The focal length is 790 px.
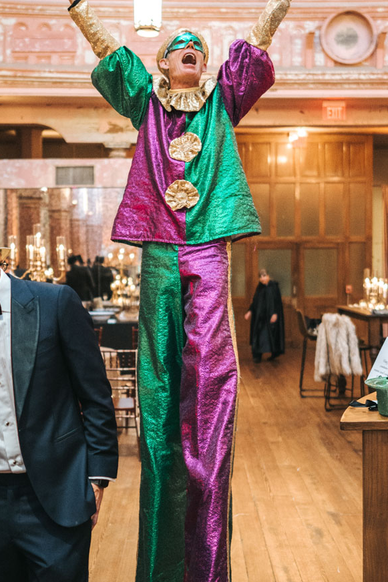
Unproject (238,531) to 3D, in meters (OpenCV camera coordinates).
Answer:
(0.24, 1.29, 4.24)

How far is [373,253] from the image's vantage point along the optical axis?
1428 cm

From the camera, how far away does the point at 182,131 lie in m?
2.69

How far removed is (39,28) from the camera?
386 inches

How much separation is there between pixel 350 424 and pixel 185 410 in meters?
0.52

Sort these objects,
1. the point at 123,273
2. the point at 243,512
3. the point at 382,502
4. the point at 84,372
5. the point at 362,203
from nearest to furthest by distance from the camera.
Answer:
the point at 84,372 → the point at 382,502 → the point at 243,512 → the point at 123,273 → the point at 362,203

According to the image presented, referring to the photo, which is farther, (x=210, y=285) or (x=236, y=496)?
(x=236, y=496)

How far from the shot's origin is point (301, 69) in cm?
996

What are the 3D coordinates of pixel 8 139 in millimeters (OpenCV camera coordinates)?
(-3463, -2834, 14656)

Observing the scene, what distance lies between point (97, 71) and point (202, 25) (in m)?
7.65

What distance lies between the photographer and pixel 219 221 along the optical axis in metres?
2.58

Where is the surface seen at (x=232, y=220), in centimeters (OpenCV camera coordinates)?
(13, -23, 258)

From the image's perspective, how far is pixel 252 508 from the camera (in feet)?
15.1

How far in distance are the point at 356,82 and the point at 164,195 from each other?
8096mm

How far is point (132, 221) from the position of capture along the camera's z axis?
265 centimetres

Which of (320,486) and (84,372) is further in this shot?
(320,486)

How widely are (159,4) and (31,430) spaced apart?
20.2ft

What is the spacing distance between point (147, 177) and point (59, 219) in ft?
23.7

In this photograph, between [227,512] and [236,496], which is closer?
[227,512]

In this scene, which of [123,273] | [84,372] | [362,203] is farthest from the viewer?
[362,203]

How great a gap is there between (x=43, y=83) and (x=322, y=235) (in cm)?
526

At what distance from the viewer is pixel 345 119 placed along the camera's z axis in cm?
1074

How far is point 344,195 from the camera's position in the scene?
12.8m
